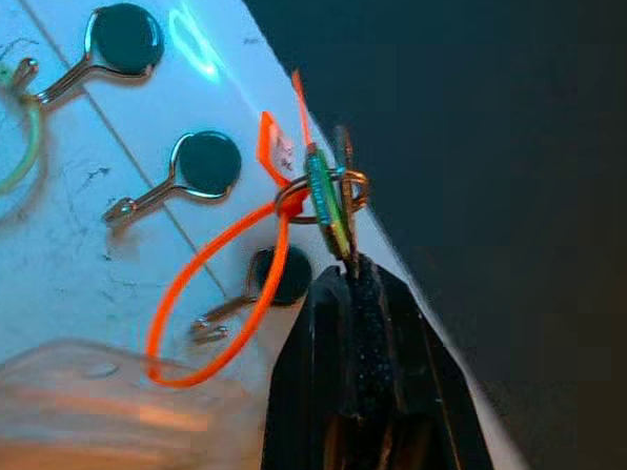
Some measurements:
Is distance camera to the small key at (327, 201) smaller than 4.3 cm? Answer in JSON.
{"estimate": false}

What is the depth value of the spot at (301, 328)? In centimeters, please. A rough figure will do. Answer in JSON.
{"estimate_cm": 8}

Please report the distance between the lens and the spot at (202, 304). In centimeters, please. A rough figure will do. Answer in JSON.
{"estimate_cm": 14}

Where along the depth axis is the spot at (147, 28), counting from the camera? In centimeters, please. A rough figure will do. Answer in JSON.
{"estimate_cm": 14}

